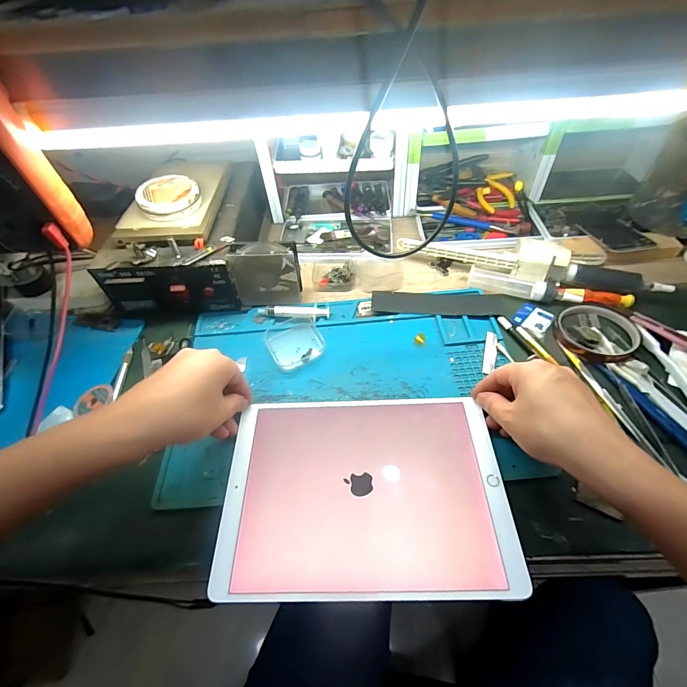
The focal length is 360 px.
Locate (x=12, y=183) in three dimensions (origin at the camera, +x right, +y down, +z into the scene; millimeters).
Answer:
(-276, -133, 297)

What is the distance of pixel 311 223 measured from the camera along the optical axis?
0.599 meters

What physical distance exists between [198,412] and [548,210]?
611 mm

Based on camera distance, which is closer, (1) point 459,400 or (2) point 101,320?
(1) point 459,400

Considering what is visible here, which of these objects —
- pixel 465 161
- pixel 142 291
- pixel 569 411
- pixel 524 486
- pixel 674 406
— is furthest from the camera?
pixel 465 161

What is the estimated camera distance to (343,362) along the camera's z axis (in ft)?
1.374

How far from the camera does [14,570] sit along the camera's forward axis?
1.003ft

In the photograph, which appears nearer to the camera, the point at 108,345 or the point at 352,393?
the point at 352,393

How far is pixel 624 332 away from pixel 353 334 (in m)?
0.318

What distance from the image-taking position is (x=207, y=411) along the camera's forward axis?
0.924 ft

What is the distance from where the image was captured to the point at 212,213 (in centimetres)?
45.2

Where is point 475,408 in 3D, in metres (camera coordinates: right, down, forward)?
(0.135, 0.067, 0.364)

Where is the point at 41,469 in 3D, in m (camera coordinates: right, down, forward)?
(-0.170, 0.071, 0.200)

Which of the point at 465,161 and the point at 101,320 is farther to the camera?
the point at 465,161

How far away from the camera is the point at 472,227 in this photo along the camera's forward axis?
1.818ft

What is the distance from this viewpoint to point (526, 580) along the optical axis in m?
0.269

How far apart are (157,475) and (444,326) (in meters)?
0.354

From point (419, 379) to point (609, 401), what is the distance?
0.190 m

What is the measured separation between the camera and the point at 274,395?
0.396 metres

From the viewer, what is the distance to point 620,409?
1.169ft

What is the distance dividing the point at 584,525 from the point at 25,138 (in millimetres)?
562

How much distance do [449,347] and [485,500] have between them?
0.576ft

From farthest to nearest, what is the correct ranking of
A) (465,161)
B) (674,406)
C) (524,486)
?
(465,161) → (674,406) → (524,486)
